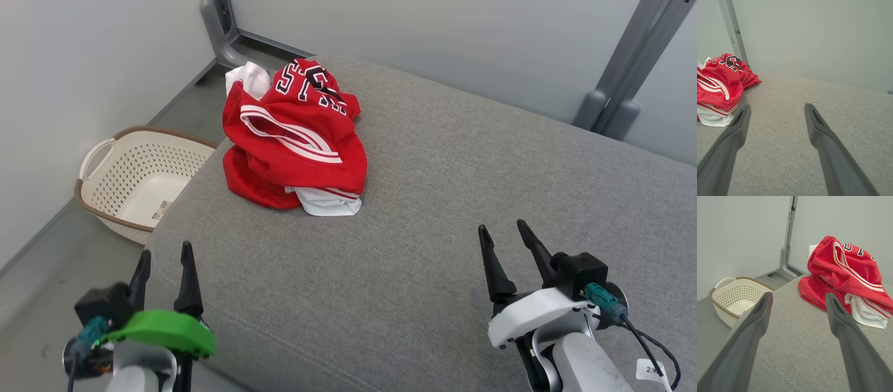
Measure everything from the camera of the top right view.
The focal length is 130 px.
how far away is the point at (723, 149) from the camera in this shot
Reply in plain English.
The depth is 6.4 cm.
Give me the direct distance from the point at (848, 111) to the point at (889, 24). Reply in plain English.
Close to 42.0 cm.
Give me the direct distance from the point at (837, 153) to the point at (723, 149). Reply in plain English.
Straight line: 5.8 cm.
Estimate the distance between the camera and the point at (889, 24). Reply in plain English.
About 50.9 cm from the camera.
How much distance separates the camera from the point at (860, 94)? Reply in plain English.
The point at (860, 94) sits about 35.1 cm away.
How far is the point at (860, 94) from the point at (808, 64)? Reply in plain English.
Around 46.2 cm, point to point.
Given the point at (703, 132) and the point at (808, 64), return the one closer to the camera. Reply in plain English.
The point at (703, 132) is the nearer one.
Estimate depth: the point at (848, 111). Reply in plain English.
29.1 cm, roughly.
